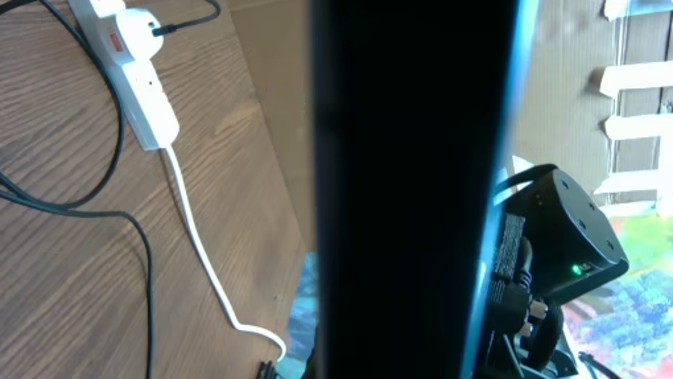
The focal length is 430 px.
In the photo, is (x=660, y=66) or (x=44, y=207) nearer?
(x=44, y=207)

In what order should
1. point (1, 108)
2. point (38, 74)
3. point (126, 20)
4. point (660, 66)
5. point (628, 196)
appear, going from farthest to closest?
point (628, 196) > point (660, 66) > point (126, 20) > point (38, 74) > point (1, 108)

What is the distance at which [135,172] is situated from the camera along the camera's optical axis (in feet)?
1.633

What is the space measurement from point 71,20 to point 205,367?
1.417 feet

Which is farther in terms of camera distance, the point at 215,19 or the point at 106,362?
the point at 215,19

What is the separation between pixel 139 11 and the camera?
46.2 centimetres

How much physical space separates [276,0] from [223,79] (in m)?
0.208

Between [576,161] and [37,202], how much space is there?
3.221 feet

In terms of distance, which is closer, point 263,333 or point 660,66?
point 263,333

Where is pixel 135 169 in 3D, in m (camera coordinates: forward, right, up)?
(0.498, -0.228, 0.022)

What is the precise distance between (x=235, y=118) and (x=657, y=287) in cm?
115.5

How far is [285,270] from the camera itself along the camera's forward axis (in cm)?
92.1

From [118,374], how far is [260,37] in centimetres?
67.2

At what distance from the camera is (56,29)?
42.0cm

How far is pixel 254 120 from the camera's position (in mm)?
886

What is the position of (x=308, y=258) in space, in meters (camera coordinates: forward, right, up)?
(1.083, -0.070, -0.173)

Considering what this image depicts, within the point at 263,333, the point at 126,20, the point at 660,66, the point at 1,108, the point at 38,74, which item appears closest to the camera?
the point at 1,108

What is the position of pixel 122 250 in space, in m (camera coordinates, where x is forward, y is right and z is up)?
(0.456, -0.222, -0.063)

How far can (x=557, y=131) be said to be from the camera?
0.913 meters

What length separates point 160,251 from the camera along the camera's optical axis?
0.517 m

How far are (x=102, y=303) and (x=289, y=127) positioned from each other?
0.612 metres

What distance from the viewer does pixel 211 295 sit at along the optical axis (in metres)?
0.613

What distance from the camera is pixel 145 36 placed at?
1.512 feet
